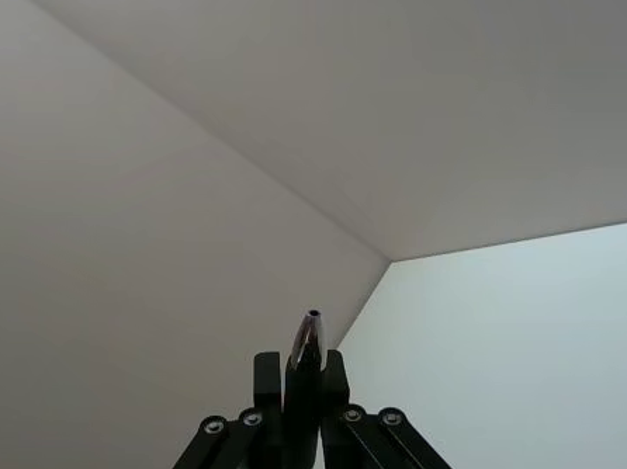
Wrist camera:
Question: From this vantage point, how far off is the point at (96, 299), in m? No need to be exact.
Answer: The camera is 0.72 m from the point at (96, 299).

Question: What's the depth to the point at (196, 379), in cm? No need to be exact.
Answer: About 76 cm from the camera.

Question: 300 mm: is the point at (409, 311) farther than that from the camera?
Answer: yep

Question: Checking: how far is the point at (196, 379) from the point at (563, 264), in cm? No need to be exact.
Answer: Estimated: 49 cm.

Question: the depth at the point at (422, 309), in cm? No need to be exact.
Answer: Depth: 66 cm.

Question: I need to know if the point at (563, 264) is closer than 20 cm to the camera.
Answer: nope

